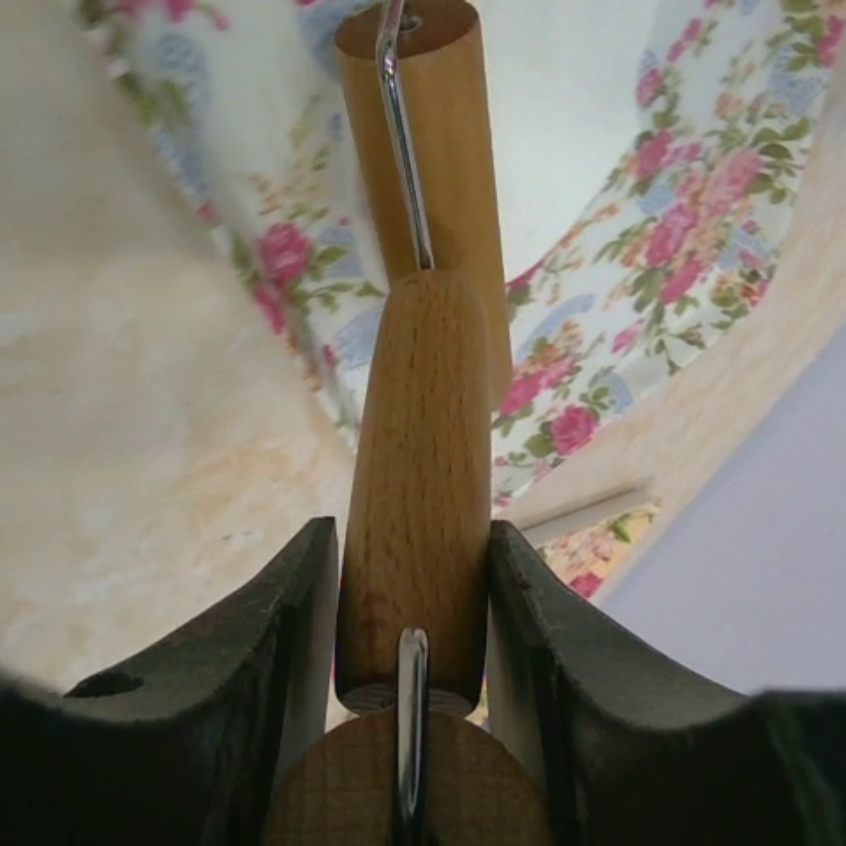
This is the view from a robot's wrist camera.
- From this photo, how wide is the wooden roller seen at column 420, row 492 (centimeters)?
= 2.4
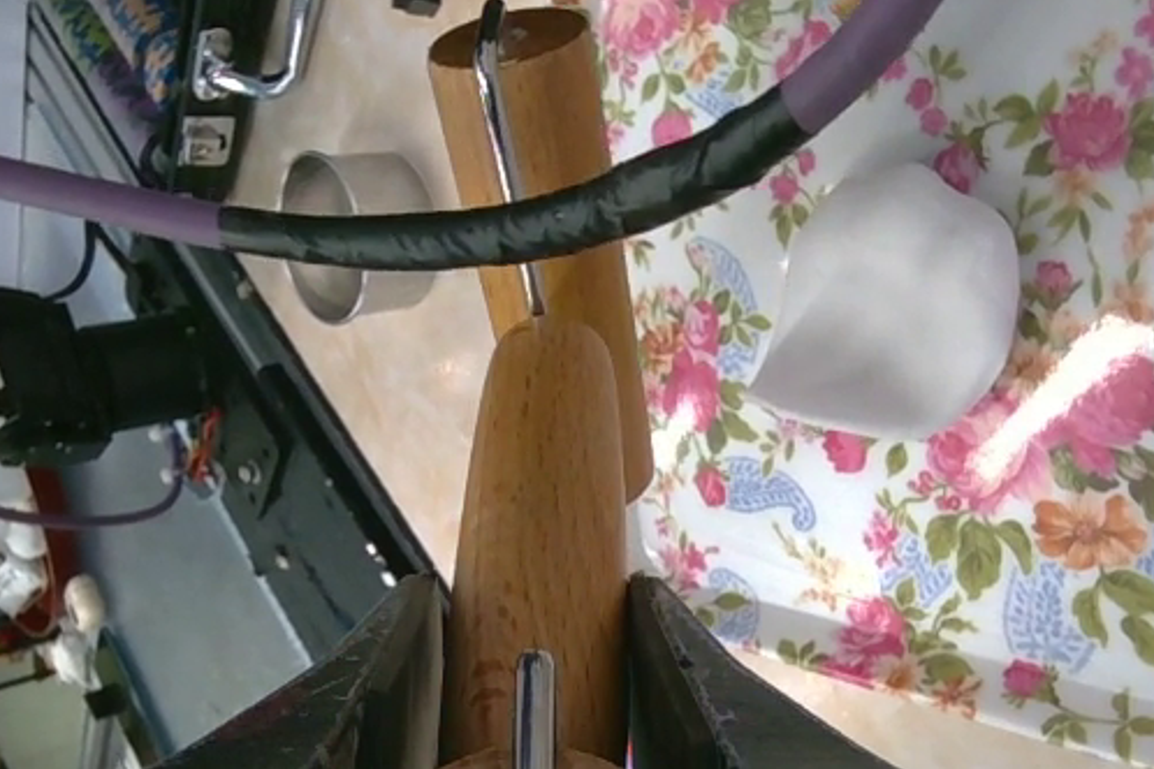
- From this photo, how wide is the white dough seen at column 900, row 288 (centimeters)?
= 6.0
